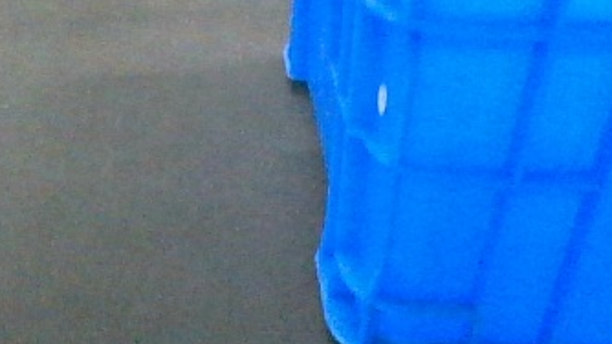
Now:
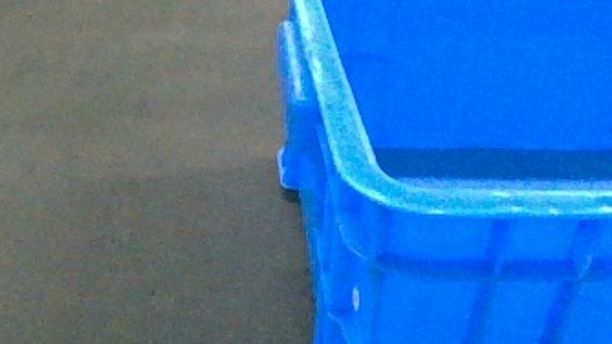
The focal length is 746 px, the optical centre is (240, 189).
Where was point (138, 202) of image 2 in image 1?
[132, 94]
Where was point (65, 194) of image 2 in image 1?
[52, 88]
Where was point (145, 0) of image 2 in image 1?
out of view
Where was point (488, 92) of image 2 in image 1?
out of view
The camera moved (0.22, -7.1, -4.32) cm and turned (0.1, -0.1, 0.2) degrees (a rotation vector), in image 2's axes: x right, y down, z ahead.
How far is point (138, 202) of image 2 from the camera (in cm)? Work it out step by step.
Match in image 1: (132, 94)
Lens distortion: small
Corrected for the turn = (132, 94) rotated by (-0.1, 0.1, -0.2) degrees = (133, 96)
Disparity in y = 96 - 202 = -106 px
Pixels from centre = 96 - 189 = -93 px
Depth = (focal length * move down - pixels from centre * move ahead) / disparity = (746 * (-7.1) - (-93) * (-4.32)) / (-106) = (-5296.6 - 401.76) / (-106) = -5698.36 / (-106) = 53.8 cm
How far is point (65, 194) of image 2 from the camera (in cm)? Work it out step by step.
Match in image 1: (52, 88)
Lens distortion: small
Corrected for the turn = (52, 88) rotated by (-0.1, 0.1, -0.2) degrees = (53, 90)
Disparity in y = 90 - 194 = -104 px
Pixels from centre = 90 - 189 = -99 px
Depth = (focal length * move down - pixels from centre * move ahead) / disparity = (746 * (-7.1) - (-99) * (-4.32)) / (-104) = (-5296.6 - 427.68) / (-104) = -5724.28 / (-104) = 55.0 cm
